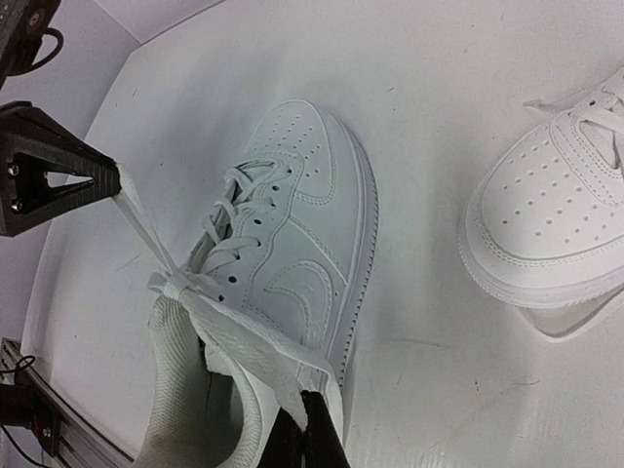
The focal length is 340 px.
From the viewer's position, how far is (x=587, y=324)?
0.145 metres

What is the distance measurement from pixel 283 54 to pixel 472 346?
35.7 centimetres

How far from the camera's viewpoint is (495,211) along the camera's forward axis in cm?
15.0

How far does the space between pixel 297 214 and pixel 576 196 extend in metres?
0.150

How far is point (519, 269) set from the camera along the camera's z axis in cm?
14.2

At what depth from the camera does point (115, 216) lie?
400mm

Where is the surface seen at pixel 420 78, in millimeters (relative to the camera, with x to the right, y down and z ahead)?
(100, -135, 259)

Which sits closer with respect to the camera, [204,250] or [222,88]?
[204,250]

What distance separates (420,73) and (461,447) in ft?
0.939

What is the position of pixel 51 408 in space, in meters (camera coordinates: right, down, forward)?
(-0.337, 0.231, 0.316)

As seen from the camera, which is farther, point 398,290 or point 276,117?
point 276,117

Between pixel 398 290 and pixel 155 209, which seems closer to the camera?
pixel 398 290

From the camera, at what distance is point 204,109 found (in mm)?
388

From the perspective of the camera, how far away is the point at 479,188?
0.167 metres

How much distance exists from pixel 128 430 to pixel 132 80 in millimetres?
618

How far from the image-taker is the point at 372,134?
0.856 ft

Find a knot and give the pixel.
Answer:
[176, 285]

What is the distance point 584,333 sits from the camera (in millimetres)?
145
